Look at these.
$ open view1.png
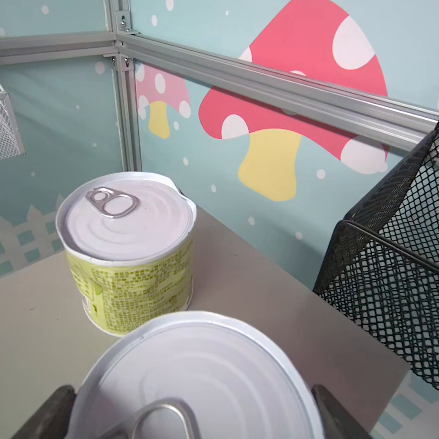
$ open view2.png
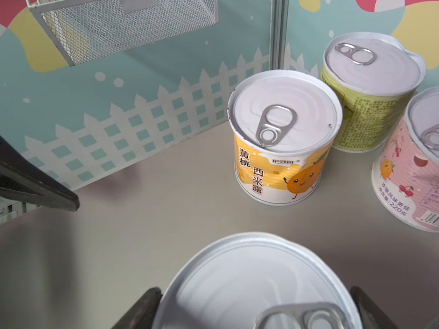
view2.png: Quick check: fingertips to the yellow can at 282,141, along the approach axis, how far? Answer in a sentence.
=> Measured along the approach axis, the fingertips are short of the yellow can at 282,141 by 73mm.
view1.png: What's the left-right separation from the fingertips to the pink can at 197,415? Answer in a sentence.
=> The lateral move that lines the hand up with the pink can at 197,415 is 3mm to the right.
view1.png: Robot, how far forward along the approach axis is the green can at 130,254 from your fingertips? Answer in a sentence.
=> The forward distance from the fingertips along the tool axis to the green can at 130,254 is 61mm.
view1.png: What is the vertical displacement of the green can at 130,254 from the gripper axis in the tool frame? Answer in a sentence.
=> From the hand camera's perspective, the green can at 130,254 is offset from the gripper centerline by 19mm up.
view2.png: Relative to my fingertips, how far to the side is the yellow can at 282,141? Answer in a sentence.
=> With respect to the gripper tips, the lateral displacement of the yellow can at 282,141 is 19mm to the right.
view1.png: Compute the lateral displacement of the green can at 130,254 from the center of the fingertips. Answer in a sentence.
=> The arm's lateral step to align the jaws with the green can at 130,254 is 28mm to the left.
